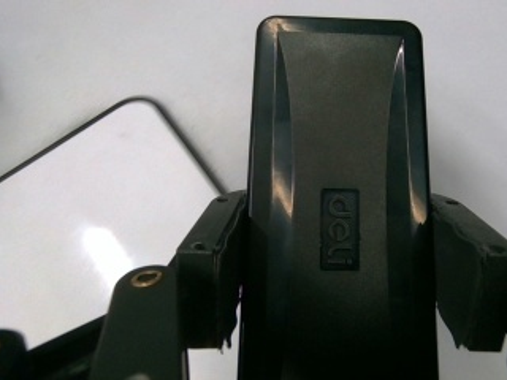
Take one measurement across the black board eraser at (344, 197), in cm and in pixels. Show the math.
Real span: about 4.1 cm
Opposite edges: (249, 197), (428, 197)
Span in the image = 428 - 249 = 179 px
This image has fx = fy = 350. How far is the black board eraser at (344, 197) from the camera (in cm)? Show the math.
Distance from the camera = focal length * real span / span in the image = 350 * 4.1 / 179 = 8.0 cm
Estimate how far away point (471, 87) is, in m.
0.190
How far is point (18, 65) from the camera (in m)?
0.231
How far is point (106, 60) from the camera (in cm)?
22.4
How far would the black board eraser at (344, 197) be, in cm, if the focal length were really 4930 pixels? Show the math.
Distance from the camera = focal length * real span / span in the image = 4930 * 4.1 / 179 = 112.9 cm
